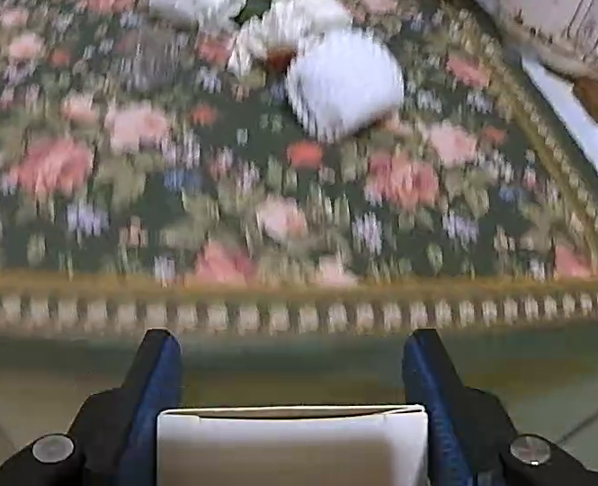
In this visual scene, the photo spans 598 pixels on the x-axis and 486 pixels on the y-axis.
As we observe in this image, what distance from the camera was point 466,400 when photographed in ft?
0.29

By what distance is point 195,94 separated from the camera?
44.1cm

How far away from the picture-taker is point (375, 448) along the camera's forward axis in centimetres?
9.1

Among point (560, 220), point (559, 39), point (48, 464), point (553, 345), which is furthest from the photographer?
point (559, 39)

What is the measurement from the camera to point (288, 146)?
1.370 feet

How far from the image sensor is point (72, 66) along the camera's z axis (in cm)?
44.1

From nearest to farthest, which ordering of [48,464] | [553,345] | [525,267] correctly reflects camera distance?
[48,464] < [553,345] < [525,267]

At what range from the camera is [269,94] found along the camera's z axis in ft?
1.50

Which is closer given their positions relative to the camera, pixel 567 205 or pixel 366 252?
pixel 366 252

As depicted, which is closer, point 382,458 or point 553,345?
point 382,458

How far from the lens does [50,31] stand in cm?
47.3

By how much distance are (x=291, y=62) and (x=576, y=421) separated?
0.44m

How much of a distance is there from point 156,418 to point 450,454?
5.1 centimetres

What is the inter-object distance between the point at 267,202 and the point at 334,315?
0.313ft

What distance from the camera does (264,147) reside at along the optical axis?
1.348 feet

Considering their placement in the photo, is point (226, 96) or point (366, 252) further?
point (226, 96)

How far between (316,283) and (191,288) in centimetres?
7.6

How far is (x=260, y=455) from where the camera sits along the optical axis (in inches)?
3.62

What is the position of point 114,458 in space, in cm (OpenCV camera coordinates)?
(-2.7, 3.3, 7.6)

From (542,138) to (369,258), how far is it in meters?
0.26

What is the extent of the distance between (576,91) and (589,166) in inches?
5.43

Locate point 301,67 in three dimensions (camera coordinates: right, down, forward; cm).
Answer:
(0.2, -13.3, 41.0)

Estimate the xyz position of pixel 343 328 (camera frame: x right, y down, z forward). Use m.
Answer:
(0.026, 0.050, 0.321)
